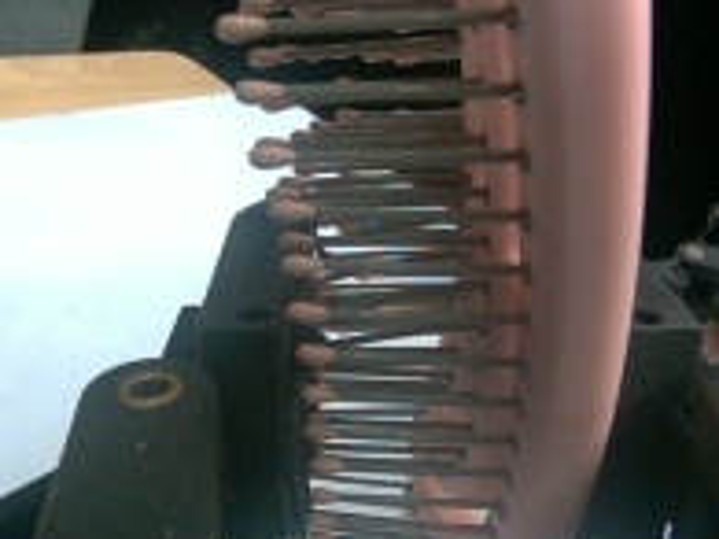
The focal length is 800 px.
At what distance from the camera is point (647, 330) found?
0.259 ft

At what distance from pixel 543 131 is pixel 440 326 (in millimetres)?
23

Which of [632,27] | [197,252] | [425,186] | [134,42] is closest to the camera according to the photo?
[632,27]

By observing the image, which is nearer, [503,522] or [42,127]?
[503,522]

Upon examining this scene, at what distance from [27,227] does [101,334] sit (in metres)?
0.073

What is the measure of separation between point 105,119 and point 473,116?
1.443 ft

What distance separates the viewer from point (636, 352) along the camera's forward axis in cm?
7.9

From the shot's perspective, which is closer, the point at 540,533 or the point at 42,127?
the point at 540,533

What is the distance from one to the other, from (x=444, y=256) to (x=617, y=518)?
3.3cm

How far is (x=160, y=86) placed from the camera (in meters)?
0.571

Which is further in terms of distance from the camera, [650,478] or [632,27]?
[650,478]

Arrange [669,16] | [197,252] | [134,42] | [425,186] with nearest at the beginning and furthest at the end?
[425,186]
[197,252]
[669,16]
[134,42]

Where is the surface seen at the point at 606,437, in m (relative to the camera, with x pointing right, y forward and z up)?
(0.023, 0.075, -0.016)

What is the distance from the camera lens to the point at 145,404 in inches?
2.85

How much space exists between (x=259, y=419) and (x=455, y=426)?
1.9 centimetres

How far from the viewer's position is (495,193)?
6.9 centimetres

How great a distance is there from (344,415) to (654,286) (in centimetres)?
3.7

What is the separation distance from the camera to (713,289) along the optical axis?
0.714 ft

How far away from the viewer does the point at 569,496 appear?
0.077 meters

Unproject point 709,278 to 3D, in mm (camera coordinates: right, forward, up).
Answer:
(94, 217, -2)

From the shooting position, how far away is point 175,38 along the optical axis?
53.42 inches

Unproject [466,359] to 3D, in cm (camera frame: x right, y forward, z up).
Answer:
(1.0, 7.6, -0.8)

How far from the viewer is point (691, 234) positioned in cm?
103.8
